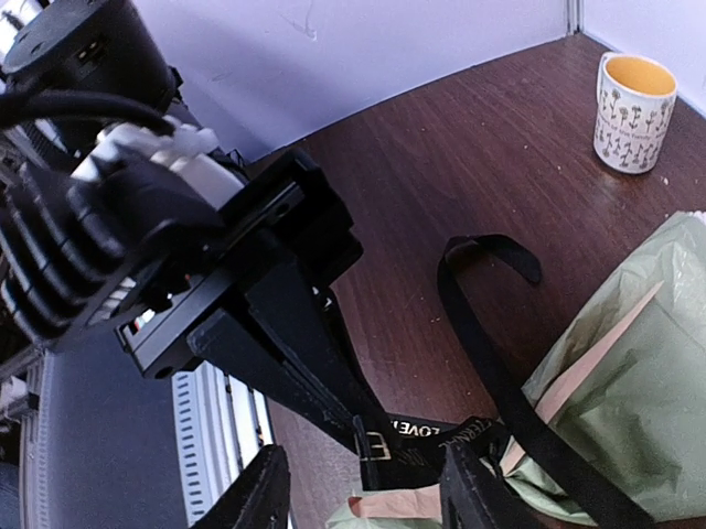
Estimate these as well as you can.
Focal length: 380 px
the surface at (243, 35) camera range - 486 millimeters
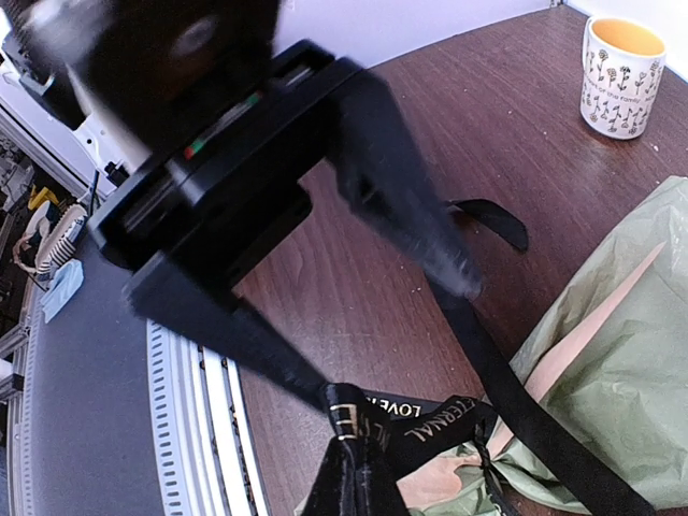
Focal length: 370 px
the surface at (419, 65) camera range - 501 millimeters
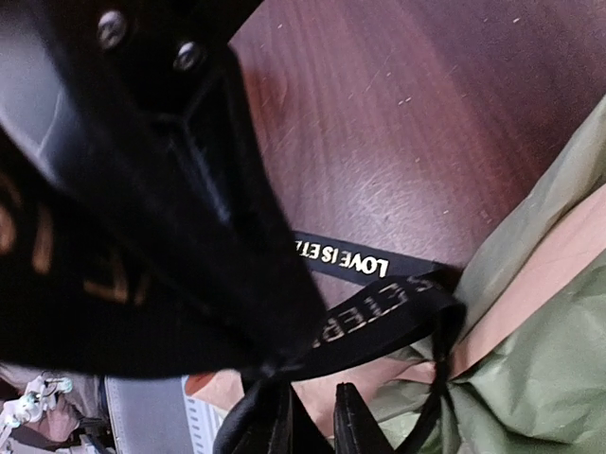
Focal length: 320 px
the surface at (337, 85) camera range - 237 millimeters
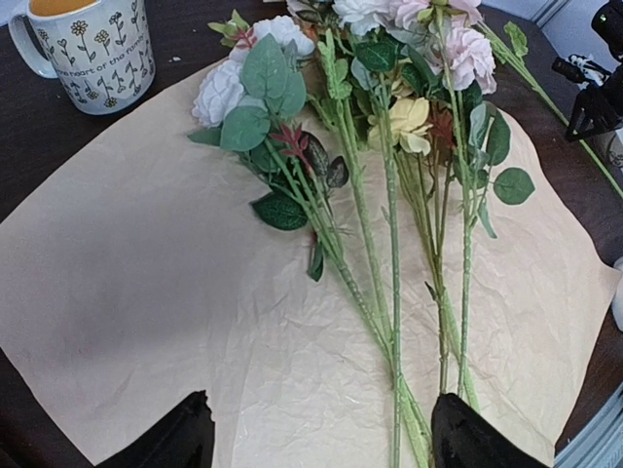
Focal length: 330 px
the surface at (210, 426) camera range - 95 millimeters
